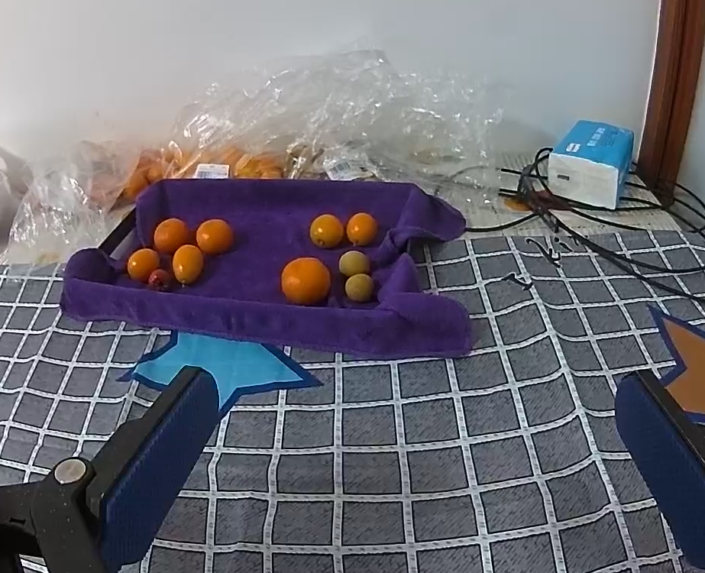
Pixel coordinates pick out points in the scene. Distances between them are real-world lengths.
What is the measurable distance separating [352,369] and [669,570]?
0.268 metres

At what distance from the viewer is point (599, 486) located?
0.247 meters

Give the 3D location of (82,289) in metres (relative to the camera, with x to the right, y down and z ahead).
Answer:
(-0.264, 0.010, 0.406)

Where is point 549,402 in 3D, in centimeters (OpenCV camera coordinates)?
(13.6, 8.5, 30.7)

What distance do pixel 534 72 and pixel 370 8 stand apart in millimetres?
240

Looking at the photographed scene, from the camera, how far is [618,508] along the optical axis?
23.3cm

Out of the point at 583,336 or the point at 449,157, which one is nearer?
the point at 583,336

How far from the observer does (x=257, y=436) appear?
12.58 inches

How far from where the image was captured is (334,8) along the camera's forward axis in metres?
0.533

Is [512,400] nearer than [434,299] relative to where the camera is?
Yes

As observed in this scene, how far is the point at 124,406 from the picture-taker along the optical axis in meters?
0.333

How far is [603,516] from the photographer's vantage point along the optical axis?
0.764ft

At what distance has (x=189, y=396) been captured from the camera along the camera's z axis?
0.103 meters

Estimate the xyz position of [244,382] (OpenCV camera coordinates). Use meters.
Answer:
(-0.086, 0.076, 0.360)

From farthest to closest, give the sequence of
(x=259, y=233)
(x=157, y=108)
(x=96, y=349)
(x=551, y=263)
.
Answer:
(x=157, y=108) → (x=259, y=233) → (x=551, y=263) → (x=96, y=349)

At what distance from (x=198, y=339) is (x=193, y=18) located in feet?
1.454

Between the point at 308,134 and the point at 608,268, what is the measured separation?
15.45 inches

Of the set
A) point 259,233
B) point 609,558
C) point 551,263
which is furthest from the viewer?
point 259,233

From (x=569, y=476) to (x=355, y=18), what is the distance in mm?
562

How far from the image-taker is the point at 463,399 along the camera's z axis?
1.065ft

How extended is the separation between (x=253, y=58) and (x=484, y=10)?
1.041 ft

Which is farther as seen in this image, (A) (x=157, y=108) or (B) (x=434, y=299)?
(A) (x=157, y=108)

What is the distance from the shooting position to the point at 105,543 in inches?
2.52
